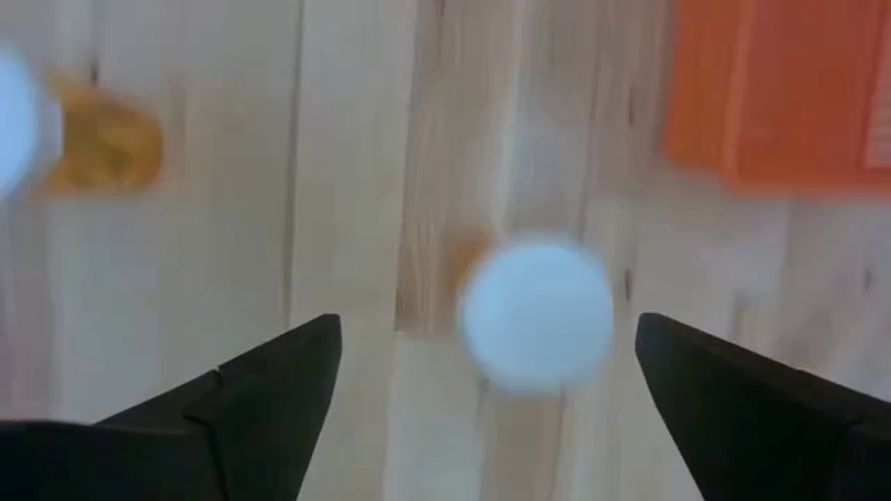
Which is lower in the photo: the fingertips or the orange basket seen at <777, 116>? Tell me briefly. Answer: In the photo, the fingertips appear lower than the orange basket seen at <777, 116>.
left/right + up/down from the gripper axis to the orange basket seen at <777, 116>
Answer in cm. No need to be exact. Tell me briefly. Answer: You'd move 13 centimetres to the right and 4 centimetres up.
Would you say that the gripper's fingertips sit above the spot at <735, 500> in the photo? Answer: Yes.
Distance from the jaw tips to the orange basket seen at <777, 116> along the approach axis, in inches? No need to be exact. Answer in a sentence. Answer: To be level with the orange basket seen at <777, 116>, the gripper must still advance 4 inches.
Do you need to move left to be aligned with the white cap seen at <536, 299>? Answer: No.
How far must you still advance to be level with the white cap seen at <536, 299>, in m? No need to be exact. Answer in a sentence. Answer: In the gripper's forward direction, the gap from the tips to the white cap seen at <536, 299> measures 0.02 metres.
